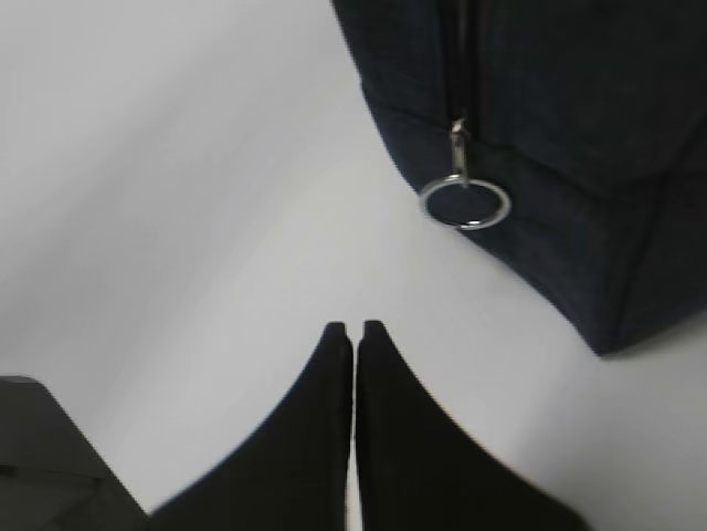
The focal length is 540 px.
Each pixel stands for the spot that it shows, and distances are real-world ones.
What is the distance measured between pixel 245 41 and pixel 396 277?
0.23 m

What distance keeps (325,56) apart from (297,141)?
0.209 ft

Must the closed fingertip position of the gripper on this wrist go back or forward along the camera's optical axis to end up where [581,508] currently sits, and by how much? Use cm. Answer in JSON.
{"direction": "forward", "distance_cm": 6.2}

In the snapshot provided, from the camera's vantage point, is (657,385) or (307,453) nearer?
(307,453)

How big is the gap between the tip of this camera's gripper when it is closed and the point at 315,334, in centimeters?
13.4

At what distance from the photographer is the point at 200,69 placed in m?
0.39

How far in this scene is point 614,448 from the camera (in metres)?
0.19

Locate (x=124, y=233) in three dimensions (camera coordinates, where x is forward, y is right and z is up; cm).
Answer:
(34.2, -14.5, 0.7)

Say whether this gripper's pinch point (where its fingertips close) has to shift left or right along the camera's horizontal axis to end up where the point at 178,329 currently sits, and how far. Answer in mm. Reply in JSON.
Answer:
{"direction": "left", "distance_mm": 93}

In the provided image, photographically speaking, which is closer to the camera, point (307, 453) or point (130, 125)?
point (307, 453)

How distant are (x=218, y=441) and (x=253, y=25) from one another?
0.28 m

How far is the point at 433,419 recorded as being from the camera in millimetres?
80

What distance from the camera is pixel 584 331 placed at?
19.5 cm

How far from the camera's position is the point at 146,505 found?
0.813 feet

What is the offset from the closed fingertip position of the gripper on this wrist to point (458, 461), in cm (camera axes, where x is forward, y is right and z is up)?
(-5.2, 1.4, -0.2)

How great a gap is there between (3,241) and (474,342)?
0.35 m

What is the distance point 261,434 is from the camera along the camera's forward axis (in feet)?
0.25

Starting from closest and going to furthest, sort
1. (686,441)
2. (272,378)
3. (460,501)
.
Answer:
(460,501) < (686,441) < (272,378)

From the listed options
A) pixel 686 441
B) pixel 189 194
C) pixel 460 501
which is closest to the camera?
pixel 460 501

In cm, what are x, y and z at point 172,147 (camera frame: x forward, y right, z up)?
(36.3, -12.2, 6.5)

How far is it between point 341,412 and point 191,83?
0.36 meters

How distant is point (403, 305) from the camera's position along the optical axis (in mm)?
241

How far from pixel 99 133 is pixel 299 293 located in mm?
241

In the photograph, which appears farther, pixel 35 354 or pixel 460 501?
pixel 35 354

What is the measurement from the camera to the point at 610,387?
195mm

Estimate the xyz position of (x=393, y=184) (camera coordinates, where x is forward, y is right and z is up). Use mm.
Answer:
(273, 19, 31)

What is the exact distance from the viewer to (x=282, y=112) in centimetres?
33.4
